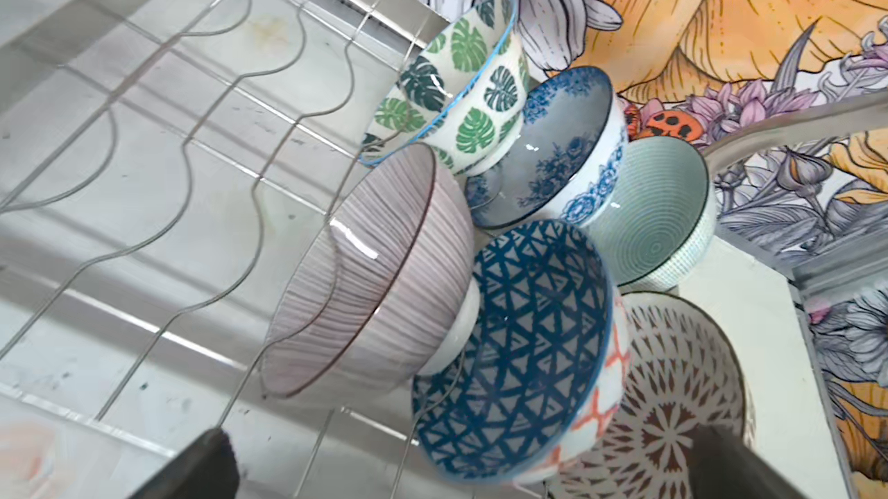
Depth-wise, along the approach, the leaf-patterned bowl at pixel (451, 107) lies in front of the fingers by 6 in.
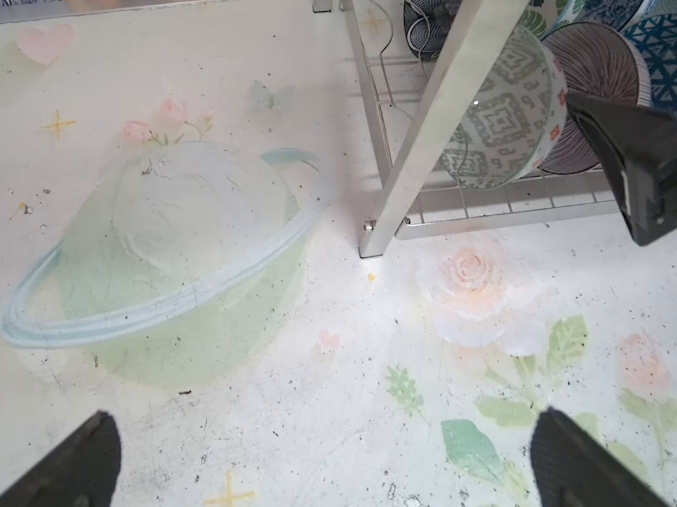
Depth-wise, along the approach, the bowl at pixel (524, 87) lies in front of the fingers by 9 in.
